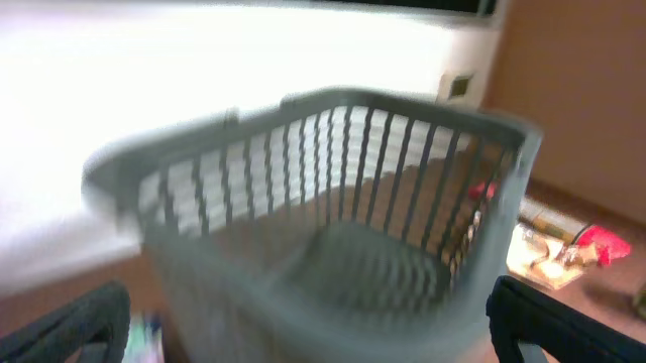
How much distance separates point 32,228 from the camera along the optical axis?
18.38 inches

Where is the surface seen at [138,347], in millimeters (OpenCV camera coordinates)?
(-194, 173, 341)

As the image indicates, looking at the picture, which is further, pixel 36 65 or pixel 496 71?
pixel 496 71

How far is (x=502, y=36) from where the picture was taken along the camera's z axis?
0.89 meters

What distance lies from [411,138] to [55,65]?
0.49 meters

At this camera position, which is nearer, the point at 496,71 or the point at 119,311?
the point at 119,311

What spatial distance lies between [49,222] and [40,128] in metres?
0.15

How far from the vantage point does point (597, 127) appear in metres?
0.80

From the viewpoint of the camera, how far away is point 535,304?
76mm

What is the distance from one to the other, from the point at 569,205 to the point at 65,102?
101.7 cm

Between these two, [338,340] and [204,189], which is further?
[204,189]

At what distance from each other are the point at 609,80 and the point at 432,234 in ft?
2.03

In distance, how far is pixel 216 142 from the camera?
0.34 metres

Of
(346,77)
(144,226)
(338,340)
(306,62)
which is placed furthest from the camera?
(346,77)

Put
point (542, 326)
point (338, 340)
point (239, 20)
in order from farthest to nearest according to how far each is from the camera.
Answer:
point (239, 20), point (338, 340), point (542, 326)

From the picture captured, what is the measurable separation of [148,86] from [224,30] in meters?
0.14

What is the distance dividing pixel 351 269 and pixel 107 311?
1.462 ft

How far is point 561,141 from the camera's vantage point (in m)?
0.86

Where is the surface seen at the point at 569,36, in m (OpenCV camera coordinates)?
(0.599, -0.356, 0.789)

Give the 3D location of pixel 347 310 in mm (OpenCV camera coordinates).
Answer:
(32, 171, 440)

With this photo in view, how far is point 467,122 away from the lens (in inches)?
17.60

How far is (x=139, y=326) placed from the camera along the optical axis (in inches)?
14.30

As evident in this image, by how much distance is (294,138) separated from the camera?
17.99 inches
